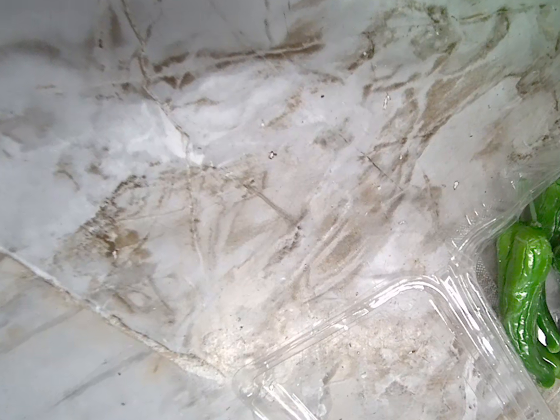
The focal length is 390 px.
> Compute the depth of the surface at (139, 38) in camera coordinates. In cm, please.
Close to 20 centimeters.
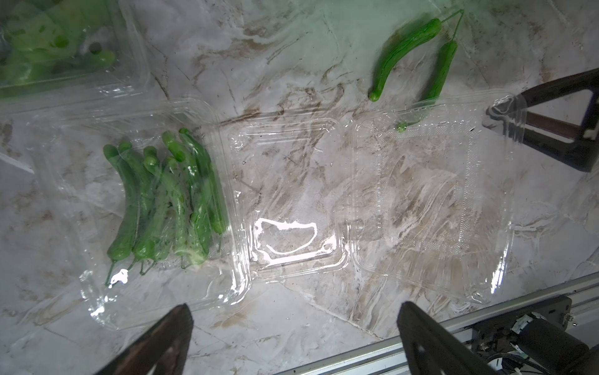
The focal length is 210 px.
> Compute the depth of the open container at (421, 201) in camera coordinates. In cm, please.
Close to 29 centimeters.
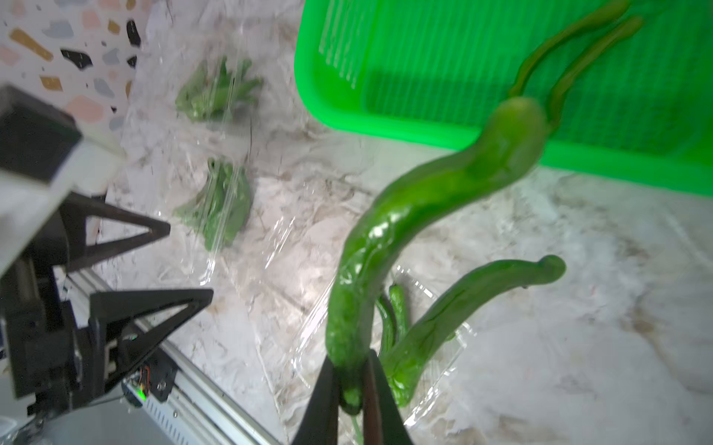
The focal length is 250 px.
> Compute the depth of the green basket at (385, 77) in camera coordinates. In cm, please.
Close to 30 centimeters.
